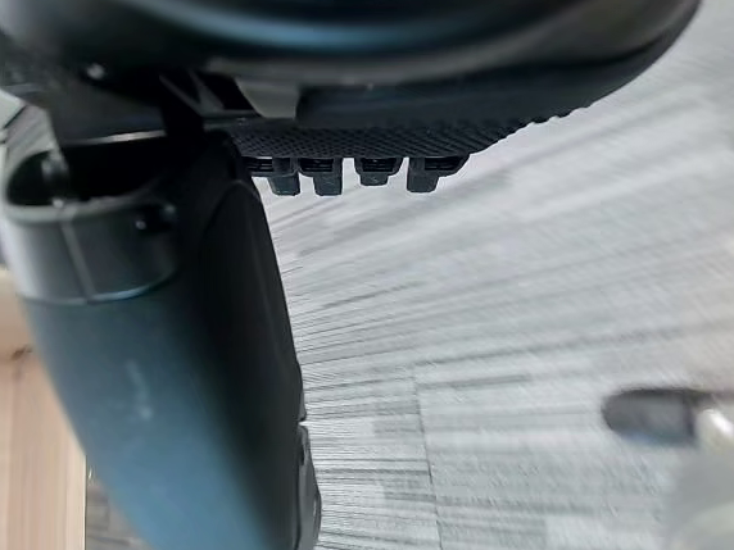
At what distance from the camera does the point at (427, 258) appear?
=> About 67.4 centimetres.
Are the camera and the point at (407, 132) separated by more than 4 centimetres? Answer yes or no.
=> Yes.
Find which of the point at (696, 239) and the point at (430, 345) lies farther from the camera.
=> The point at (430, 345).
